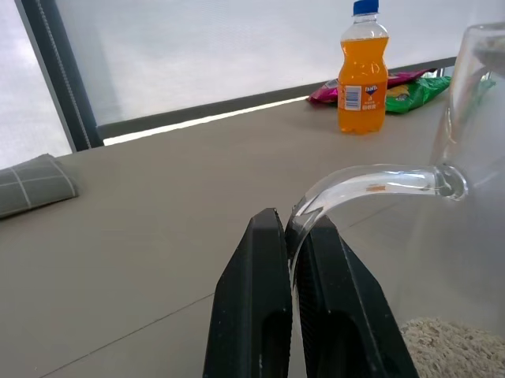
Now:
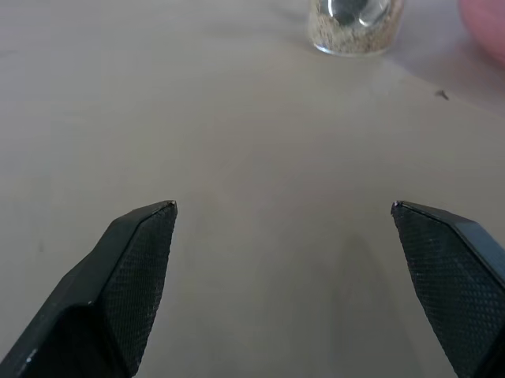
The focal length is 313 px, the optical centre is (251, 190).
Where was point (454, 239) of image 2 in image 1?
on the gripper
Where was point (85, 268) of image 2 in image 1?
on the gripper
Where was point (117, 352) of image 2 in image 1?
on the gripper
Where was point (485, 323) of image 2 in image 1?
on the gripper
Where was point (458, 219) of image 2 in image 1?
on the gripper
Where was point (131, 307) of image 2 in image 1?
on the gripper
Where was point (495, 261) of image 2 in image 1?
on the gripper
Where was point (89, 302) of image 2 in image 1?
on the gripper
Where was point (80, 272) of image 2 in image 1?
on the gripper
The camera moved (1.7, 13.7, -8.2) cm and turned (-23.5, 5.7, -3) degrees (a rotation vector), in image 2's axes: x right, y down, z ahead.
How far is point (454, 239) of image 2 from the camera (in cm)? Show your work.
Match in image 1: it moves with the camera, so can't triangulate
Depth by eye ≈ 7.0 cm
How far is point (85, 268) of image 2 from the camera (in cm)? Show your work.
Match in image 1: it moves with the camera, so can't triangulate
Depth by eye ≈ 6.3 cm
